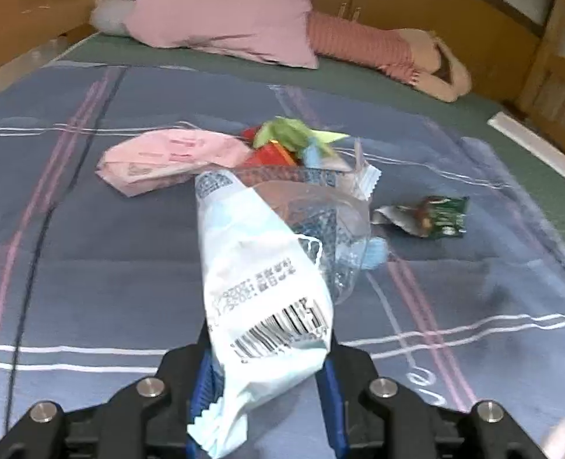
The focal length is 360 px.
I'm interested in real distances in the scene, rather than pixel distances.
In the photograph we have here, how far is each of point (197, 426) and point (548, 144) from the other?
1.676 m

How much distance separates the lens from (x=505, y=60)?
141.9 centimetres

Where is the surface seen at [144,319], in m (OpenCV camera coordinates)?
(-0.094, 0.062, 0.227)

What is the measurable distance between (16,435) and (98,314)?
182 mm

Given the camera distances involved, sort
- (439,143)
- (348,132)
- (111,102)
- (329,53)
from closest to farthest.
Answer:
(111,102)
(348,132)
(439,143)
(329,53)

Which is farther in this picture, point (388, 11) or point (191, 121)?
point (388, 11)

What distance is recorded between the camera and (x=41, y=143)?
13.54 inches

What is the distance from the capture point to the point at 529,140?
1068 mm

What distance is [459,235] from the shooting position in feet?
1.363

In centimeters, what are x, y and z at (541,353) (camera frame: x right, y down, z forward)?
(27.9, 13.1, 29.2)

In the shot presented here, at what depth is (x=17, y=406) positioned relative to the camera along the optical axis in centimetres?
15.0

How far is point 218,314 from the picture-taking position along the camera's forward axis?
0.317ft

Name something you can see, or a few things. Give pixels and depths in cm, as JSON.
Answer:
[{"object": "green snack wrapper", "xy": [433, 214], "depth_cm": 38.2}, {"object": "striped plush toy", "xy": [378, 46], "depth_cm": 103.7}, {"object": "pink packet", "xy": [169, 153], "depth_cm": 31.8}, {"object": "pink pillow", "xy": [226, 9], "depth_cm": 76.9}]

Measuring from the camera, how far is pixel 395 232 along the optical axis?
38.4 centimetres

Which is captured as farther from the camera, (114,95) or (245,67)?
(245,67)

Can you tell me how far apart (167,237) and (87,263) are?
0.072 m

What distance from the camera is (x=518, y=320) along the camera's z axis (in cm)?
32.3

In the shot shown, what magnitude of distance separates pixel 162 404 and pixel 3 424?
6.62 inches
